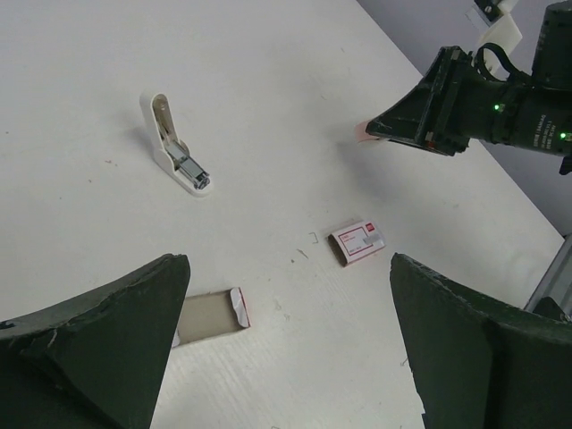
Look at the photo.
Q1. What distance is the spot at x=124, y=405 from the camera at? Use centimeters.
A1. It's about 9.5 centimeters away.

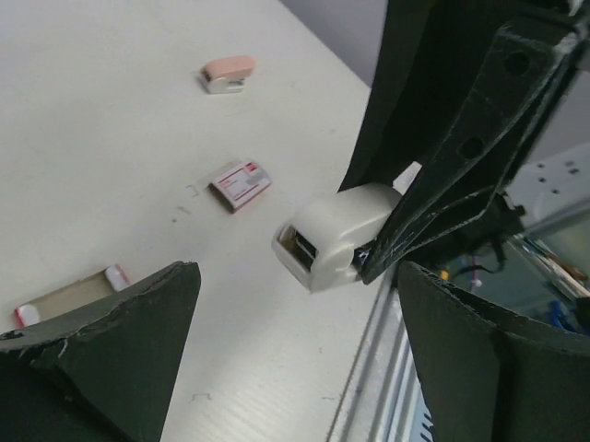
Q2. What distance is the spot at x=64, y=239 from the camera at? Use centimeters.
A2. It's about 28.2 centimeters away.

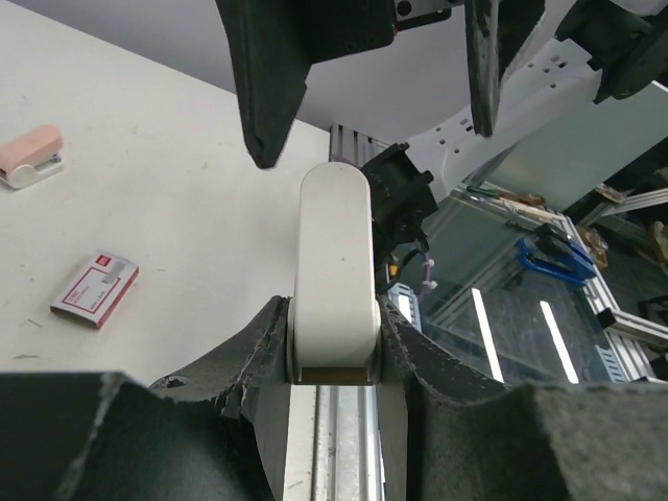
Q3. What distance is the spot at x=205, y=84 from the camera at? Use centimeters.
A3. It's about 63.7 centimeters away.

